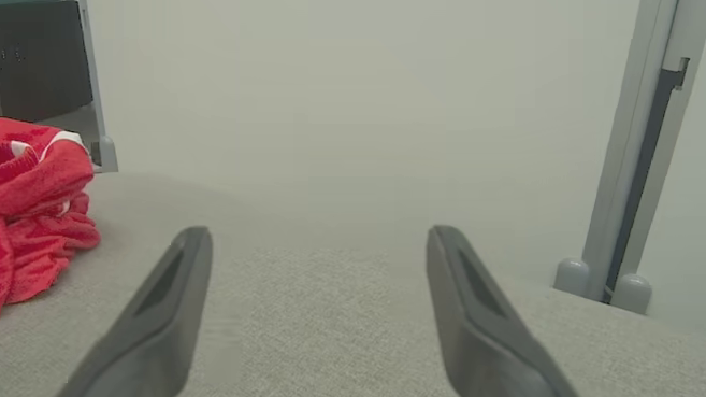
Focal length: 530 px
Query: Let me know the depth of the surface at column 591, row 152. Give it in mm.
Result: Roughly 672 millimeters
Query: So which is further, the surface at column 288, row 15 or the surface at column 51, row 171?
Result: The surface at column 288, row 15
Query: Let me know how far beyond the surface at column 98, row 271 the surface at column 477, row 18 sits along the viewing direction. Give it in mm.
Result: Roughly 309 millimeters
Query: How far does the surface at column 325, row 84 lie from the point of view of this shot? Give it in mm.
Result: Roughly 827 millimeters
